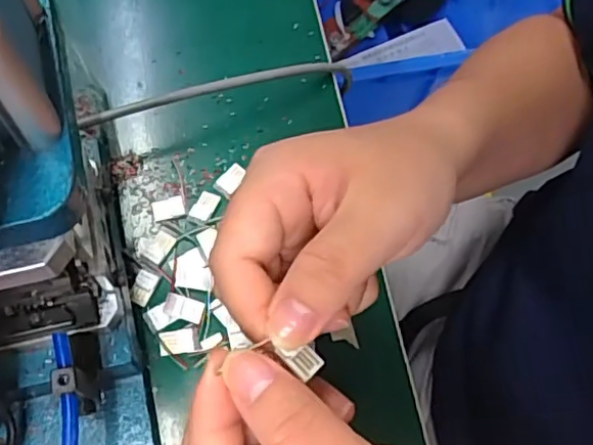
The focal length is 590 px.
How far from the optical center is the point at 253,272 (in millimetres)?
217

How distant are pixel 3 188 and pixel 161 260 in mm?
176

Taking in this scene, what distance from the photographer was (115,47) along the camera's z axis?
36.6 centimetres

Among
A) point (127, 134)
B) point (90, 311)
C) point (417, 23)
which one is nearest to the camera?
point (90, 311)

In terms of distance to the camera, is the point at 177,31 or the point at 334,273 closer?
the point at 334,273

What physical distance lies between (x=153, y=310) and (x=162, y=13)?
0.647 feet

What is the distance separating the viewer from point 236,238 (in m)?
0.218

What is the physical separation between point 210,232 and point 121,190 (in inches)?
2.32

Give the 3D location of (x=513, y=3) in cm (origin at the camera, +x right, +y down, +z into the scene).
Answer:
(30.5, -31.4, 89.9)

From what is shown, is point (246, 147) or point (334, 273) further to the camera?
point (246, 147)

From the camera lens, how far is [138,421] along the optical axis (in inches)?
10.85

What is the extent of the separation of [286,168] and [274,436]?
0.313 feet

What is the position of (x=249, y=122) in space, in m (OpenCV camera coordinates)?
(-0.029, -0.061, 0.357)

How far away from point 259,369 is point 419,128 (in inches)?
4.81

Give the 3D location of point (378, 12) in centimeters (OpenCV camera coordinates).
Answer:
(12.9, -34.0, 98.6)

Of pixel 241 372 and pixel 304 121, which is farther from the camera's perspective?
pixel 304 121

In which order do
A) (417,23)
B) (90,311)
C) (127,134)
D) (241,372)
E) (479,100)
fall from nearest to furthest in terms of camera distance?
(241,372)
(90,311)
(479,100)
(127,134)
(417,23)

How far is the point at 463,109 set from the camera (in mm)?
285

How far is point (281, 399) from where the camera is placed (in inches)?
7.25

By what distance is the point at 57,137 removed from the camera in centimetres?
15.0

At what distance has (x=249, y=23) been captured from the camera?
0.381 meters

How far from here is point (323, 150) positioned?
0.230m

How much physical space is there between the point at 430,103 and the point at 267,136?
0.101 meters
